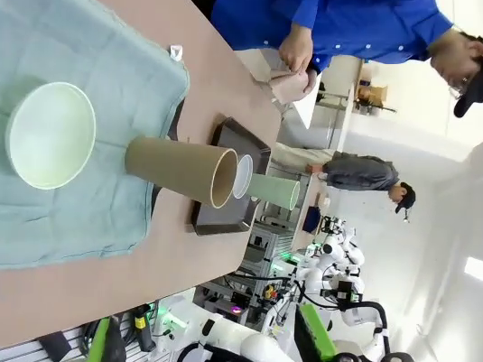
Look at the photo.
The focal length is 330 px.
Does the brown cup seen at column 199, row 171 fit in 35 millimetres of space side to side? No.
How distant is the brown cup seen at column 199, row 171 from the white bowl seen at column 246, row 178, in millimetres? 446 millimetres.
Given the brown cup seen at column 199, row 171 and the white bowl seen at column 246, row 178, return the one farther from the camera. The white bowl.
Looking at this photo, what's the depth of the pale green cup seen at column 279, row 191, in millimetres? 914 millimetres.
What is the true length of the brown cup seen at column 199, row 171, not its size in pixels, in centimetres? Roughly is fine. 17 centimetres.
